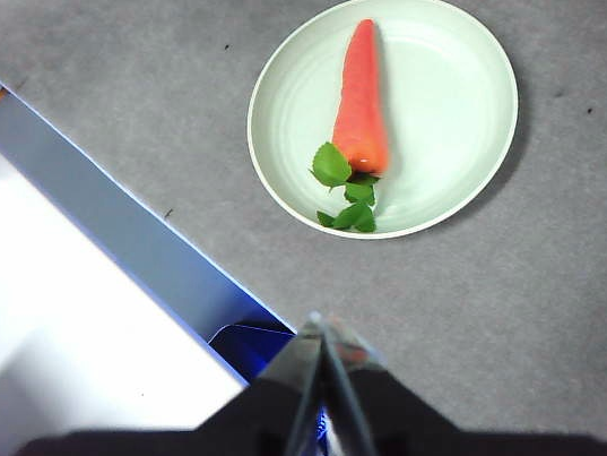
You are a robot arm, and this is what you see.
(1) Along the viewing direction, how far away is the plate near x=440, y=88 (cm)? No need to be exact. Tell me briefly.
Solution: Along the camera's viewing axis, the plate near x=440, y=88 is 39cm out.
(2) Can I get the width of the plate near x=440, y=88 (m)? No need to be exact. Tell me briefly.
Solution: Measured across, the plate near x=440, y=88 comes to 0.20m.
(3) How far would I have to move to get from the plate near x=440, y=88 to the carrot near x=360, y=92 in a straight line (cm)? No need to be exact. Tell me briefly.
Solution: Measured point to point, the plate near x=440, y=88 and the carrot near x=360, y=92 are 7cm apart.
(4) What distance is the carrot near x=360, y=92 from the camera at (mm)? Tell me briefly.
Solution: The z-distance from the camera to the carrot near x=360, y=92 is 373mm.
